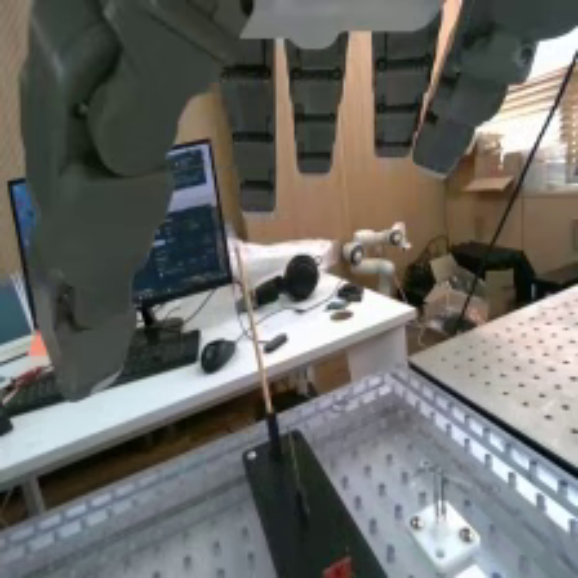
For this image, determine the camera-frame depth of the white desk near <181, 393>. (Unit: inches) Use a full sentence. Measured from the camera, the white desk near <181, 393> is 28.0 in away.
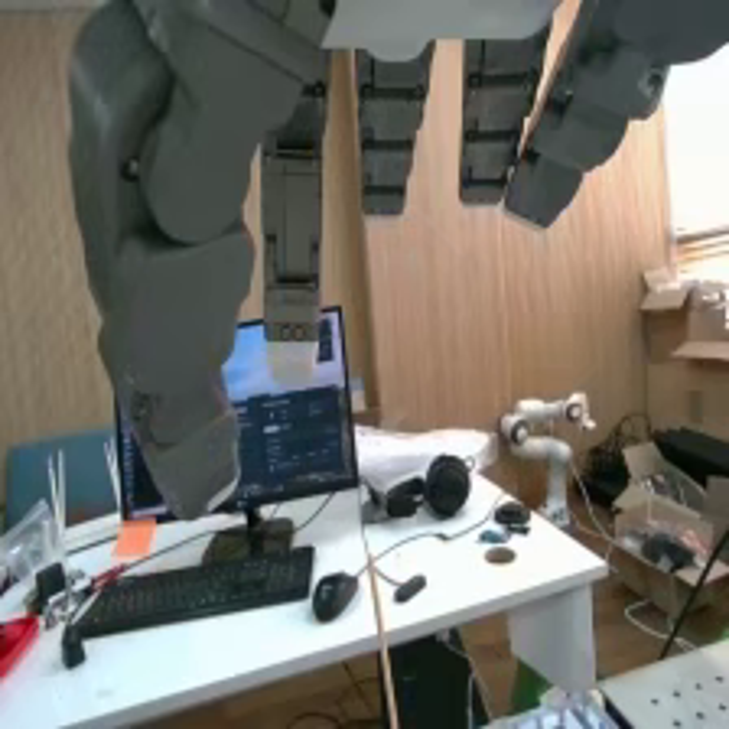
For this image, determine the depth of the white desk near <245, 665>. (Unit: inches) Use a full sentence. Measured from the camera, the white desk near <245, 665> is 26.6 in away.
